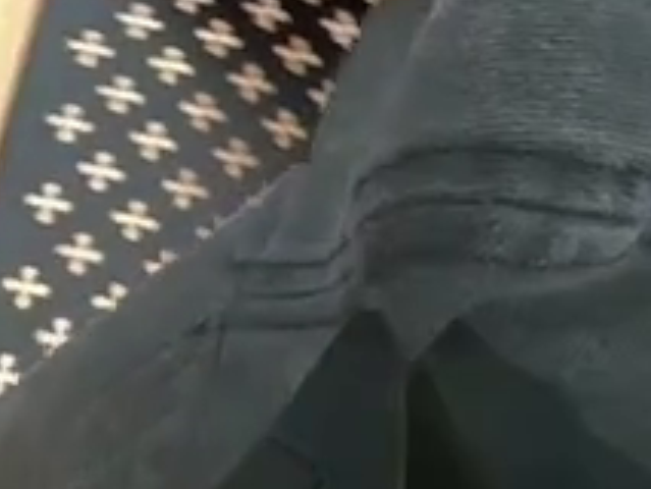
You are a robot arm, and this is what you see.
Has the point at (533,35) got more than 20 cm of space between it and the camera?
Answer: no
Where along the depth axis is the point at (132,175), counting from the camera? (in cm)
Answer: Its depth is about 18.4 cm.
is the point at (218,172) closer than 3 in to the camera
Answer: no
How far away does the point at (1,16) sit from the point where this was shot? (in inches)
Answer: The depth is 13.1 in.
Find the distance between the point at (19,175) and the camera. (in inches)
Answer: Roughly 7.1 in from the viewpoint.
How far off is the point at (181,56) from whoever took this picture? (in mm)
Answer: It's about 192 mm away.
